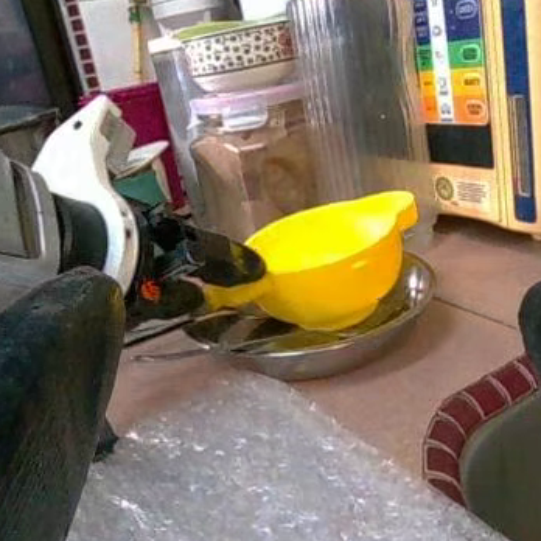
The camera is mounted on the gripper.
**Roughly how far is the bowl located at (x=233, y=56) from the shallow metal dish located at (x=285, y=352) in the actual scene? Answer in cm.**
approx. 26.0 cm

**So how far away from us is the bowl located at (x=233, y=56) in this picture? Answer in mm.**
approx. 485 mm

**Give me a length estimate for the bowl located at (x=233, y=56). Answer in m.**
approx. 0.086 m

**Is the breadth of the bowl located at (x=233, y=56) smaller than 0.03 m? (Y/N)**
N

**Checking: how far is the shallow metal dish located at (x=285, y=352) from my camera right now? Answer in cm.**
approx. 33.7 cm

